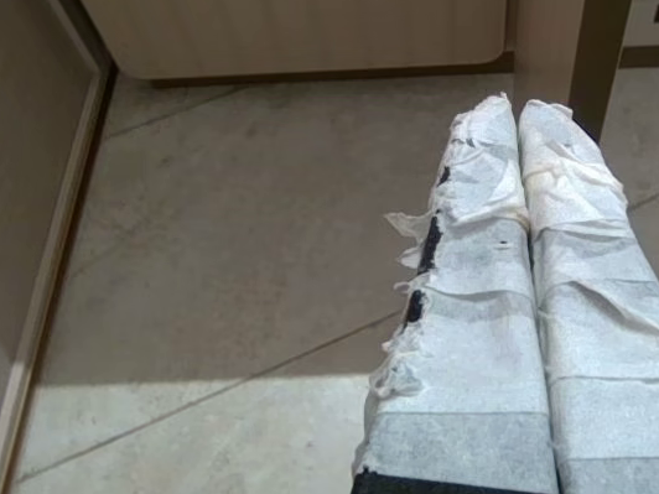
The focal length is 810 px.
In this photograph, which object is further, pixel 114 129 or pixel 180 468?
pixel 114 129

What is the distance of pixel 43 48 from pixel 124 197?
0.559ft

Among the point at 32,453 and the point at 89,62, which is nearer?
the point at 32,453

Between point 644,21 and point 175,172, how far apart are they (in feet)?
1.736

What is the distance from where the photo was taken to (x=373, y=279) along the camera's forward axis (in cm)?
80.0

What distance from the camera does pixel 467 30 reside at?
0.810 m

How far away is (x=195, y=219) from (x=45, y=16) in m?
0.248

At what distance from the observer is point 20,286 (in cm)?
78.6

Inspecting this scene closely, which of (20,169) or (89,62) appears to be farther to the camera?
(89,62)

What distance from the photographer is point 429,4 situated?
77.8 cm

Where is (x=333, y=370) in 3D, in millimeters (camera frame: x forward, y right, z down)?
(763, 7, 113)

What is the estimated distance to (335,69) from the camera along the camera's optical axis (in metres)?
0.875

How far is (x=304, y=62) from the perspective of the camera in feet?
2.853

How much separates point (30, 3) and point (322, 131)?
1.025 ft

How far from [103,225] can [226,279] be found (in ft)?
0.500

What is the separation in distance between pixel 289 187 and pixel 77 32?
27.6 centimetres

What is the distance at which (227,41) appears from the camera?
84.4cm

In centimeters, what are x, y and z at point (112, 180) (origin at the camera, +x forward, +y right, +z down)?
(90.5, -23.0, -7.5)

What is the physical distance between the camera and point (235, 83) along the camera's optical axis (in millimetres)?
943

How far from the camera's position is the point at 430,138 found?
872 mm

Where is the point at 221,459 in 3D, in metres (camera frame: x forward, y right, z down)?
(0.741, -0.091, 0.184)
